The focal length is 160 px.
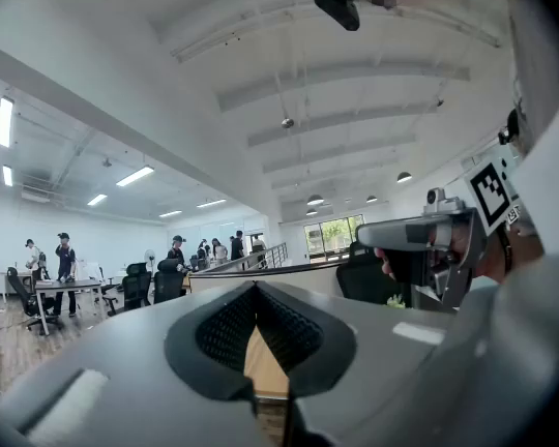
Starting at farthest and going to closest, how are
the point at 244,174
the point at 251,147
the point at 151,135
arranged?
1. the point at 251,147
2. the point at 244,174
3. the point at 151,135

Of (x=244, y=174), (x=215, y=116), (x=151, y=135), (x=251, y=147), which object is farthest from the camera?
(x=251, y=147)

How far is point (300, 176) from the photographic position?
6.152 m

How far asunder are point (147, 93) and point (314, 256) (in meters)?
6.780

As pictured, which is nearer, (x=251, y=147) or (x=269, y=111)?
(x=269, y=111)

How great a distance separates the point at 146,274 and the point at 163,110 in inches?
82.23

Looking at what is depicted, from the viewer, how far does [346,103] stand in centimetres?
297.1

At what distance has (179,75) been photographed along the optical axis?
1153mm

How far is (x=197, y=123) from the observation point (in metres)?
1.574

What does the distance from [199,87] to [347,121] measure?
344.8 cm

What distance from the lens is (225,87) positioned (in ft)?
6.299

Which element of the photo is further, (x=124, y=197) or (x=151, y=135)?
(x=124, y=197)

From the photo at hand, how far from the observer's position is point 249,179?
365.2cm

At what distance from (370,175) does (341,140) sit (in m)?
3.053

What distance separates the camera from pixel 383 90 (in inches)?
100.08

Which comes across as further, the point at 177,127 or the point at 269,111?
the point at 269,111

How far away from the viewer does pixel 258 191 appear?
170.96 inches

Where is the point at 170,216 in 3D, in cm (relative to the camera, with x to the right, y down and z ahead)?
(-494.8, -22.7, 609.0)

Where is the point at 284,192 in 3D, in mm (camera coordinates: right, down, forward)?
(216, -1335, 6771)

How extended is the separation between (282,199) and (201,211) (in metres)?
3.618

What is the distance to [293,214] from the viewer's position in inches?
272.07

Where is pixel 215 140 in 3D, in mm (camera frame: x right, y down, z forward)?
(-960, -1283, 2067)

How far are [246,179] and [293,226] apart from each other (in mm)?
3842
